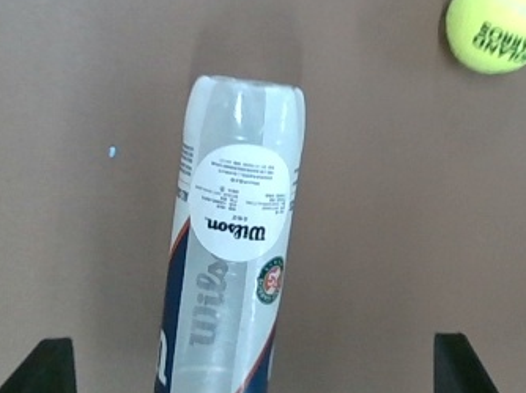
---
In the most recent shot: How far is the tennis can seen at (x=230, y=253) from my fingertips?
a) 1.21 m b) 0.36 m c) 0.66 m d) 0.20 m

d) 0.20 m

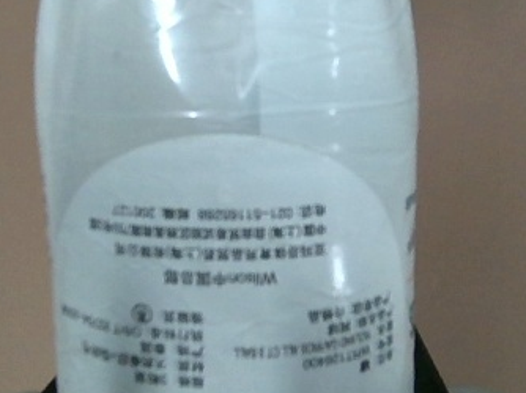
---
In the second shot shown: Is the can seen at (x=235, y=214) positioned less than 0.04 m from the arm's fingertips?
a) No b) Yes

a) No

